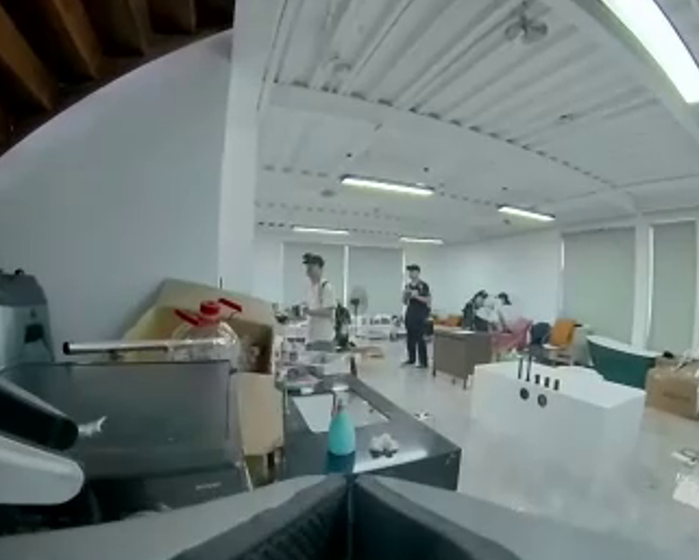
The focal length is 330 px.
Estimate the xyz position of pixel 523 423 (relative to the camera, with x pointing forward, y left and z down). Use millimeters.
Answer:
(2390, -1465, 1176)

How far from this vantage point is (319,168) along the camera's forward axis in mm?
4061

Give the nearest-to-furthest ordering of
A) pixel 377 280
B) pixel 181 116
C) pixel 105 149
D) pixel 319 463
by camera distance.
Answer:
pixel 319 463 < pixel 105 149 < pixel 181 116 < pixel 377 280

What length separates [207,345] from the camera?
0.951 meters

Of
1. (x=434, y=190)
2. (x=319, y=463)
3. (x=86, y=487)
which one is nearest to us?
(x=86, y=487)

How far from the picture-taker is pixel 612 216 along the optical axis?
4288 mm

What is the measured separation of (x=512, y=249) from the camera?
516.7 cm

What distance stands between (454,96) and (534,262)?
3584 mm

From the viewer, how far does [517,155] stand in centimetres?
316.0

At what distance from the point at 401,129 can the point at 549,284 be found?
3.702m

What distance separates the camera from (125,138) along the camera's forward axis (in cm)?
142.8

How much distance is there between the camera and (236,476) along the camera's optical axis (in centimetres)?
29.4

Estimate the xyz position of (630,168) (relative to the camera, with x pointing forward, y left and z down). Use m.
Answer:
(3.037, -3.177, -1.348)

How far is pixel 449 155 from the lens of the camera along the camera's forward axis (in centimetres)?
343.7

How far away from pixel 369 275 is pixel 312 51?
12.422ft

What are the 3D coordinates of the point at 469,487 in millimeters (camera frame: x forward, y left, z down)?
(1861, -807, 1365)

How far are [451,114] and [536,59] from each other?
36.40 inches

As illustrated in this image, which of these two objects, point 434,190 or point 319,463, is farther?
point 434,190

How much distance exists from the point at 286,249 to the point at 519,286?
3820 millimetres

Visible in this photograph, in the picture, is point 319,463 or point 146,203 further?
point 146,203

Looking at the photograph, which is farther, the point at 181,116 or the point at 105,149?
the point at 181,116

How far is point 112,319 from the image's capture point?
1423 millimetres

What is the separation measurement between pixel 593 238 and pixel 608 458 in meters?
3.953
